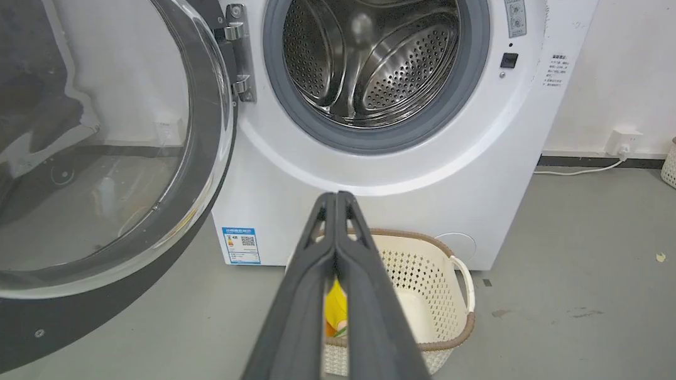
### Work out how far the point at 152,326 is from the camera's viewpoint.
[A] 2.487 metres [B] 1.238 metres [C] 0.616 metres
[C]

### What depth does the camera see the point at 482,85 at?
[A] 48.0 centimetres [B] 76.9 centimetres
[A]

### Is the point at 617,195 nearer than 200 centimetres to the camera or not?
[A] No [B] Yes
[B]

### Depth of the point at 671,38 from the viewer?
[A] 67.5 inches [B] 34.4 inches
[B]

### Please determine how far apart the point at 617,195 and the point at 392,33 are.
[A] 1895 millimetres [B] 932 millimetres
[B]

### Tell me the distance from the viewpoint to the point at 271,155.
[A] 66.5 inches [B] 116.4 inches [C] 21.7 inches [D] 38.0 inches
[C]

